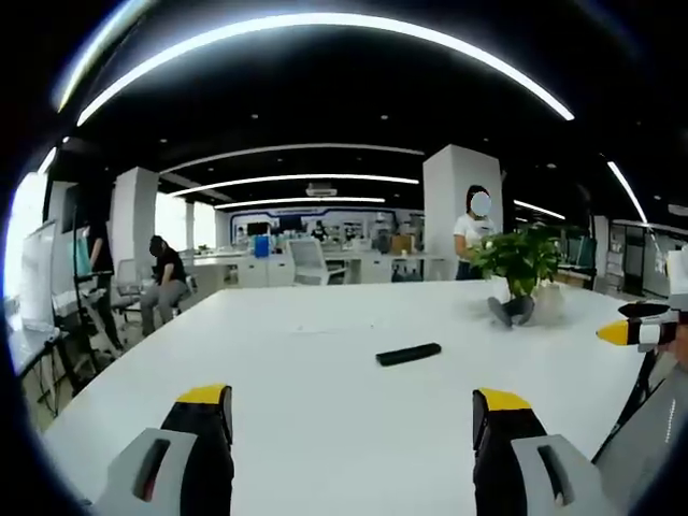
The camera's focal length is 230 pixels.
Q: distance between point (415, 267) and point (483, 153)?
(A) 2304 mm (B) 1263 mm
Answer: A
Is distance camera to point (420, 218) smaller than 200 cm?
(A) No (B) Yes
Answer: A
